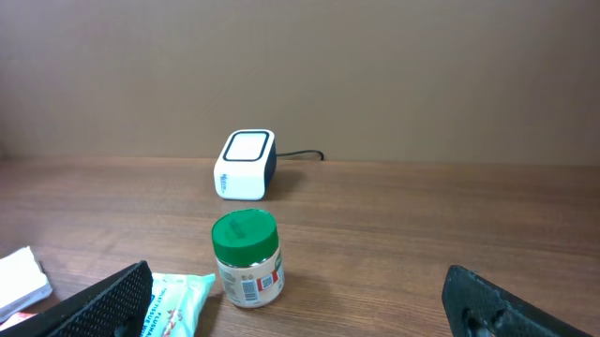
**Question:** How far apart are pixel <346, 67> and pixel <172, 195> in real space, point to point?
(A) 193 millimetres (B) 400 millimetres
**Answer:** B

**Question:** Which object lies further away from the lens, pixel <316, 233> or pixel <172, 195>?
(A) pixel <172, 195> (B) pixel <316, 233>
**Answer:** A

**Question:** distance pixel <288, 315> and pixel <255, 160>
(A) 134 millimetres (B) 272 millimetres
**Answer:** B

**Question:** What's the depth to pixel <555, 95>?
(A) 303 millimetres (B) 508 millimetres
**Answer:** B

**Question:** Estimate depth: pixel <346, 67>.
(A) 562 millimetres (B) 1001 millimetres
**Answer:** A

